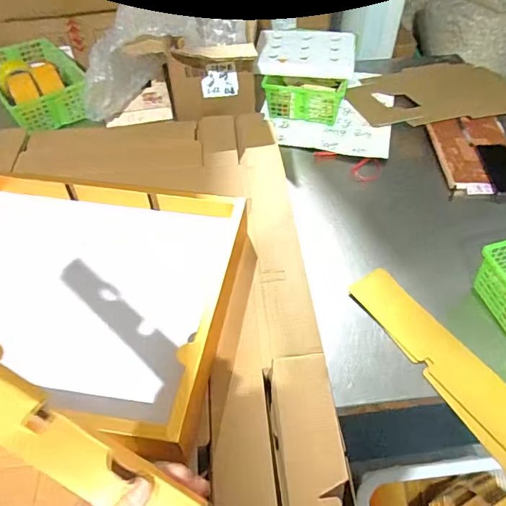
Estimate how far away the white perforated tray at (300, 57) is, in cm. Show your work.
Edge pixels: (258, 51), (354, 56)
Physical size ≈ 25.3 cm
Apparent size = √((354 - 258)² + (56 - 51)²) = 96 px
Focal length ≈ 430 px
Depth = focal length × physical size / apparent size = 430 × 25.3 / 96 = 113.3 cm
